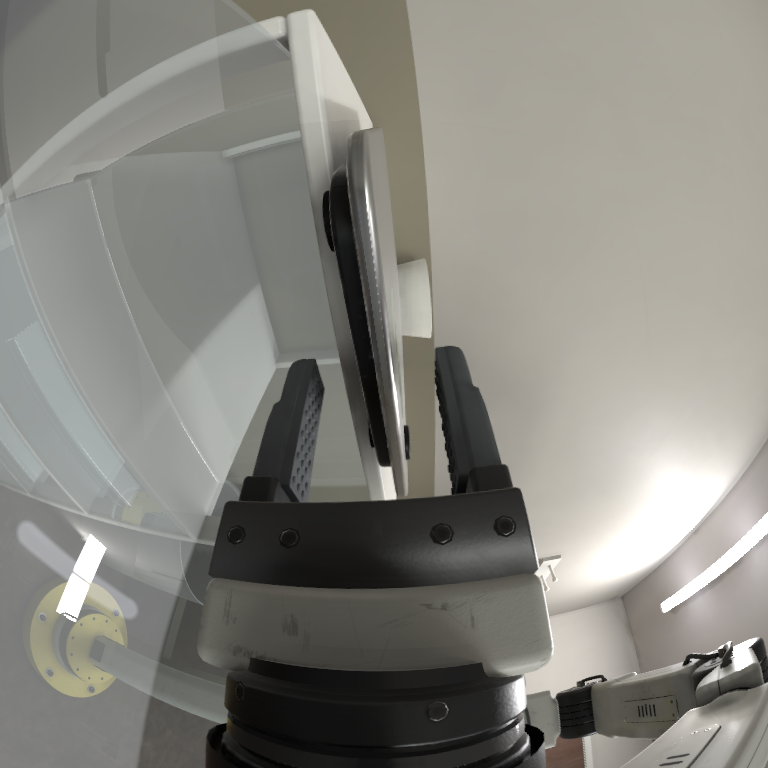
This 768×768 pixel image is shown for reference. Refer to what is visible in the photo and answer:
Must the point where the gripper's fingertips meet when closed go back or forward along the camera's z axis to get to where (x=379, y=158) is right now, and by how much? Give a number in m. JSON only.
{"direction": "back", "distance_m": 0.019}

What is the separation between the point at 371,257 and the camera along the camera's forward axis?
3.11 inches

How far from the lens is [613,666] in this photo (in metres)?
1.43

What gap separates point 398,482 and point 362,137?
5.41 inches

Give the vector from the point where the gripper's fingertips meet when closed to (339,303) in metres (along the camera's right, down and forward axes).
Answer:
(-0.017, -0.030, 0.017)

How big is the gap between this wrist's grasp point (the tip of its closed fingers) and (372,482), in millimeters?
118

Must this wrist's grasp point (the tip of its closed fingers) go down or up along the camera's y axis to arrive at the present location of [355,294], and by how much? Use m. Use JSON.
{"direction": "up", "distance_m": 0.021}

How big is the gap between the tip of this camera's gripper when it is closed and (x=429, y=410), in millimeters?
579

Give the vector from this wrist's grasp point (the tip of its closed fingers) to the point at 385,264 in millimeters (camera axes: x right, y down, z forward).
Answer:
(3, -30, -34)

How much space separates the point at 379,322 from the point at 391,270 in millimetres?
62

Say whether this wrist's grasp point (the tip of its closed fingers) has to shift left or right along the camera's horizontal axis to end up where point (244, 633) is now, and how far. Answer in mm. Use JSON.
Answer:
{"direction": "left", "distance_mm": 24}

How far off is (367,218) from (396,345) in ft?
0.20

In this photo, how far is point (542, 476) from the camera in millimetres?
833

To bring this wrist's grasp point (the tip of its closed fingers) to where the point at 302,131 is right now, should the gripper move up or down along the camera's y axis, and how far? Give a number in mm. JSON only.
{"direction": "up", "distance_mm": 92}

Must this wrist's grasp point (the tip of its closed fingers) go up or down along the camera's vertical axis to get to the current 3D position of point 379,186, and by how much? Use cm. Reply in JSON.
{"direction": "up", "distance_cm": 5.7}

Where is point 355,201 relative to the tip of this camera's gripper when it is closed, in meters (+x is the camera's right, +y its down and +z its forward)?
(-0.004, -0.036, -0.061)

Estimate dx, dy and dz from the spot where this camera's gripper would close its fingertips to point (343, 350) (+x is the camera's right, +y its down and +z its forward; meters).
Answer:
(-0.017, -0.010, 0.032)

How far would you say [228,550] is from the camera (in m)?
0.06

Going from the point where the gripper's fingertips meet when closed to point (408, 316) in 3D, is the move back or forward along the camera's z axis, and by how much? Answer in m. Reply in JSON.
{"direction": "forward", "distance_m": 0.303}

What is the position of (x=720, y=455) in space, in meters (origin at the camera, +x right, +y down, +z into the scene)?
(1.311, 0.279, 0.823)
